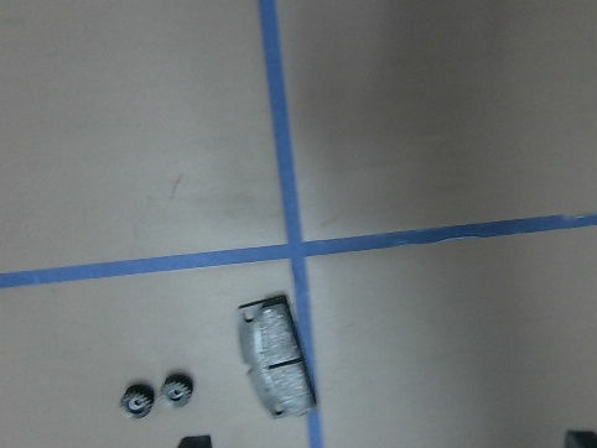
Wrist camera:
does the spot at column 585, row 69 exceed 20 centimetres in distance from the camera
Yes
What's the z-distance of the spot at column 170, row 262 from the camera (centimeters)? Just the number.
40.3
in the picture how much farther away the spot at column 297, row 378 is than the spot at column 461, row 159
[centimeters] Just the number.
5.7
Distance of the spot at column 227, row 235 from the lens (centimeters)? Just the number.
39.7
Camera distance of the spot at column 62, row 198 (centimeters)? Just the number.
38.9
90 centimetres: is the spot at column 380, row 368 farther than that from the camera?
No
